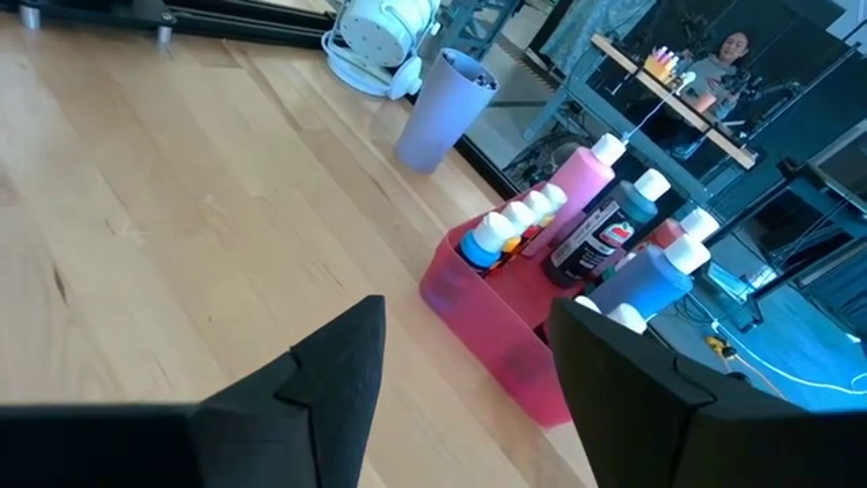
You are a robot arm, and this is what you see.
- the blue bottle at [652, 282] forward distance from tips along the approach axis (cm): 23.6
- L/R offset from the gripper to the blue bottle at [652, 282] (cm; use signs: + is right): 17.4
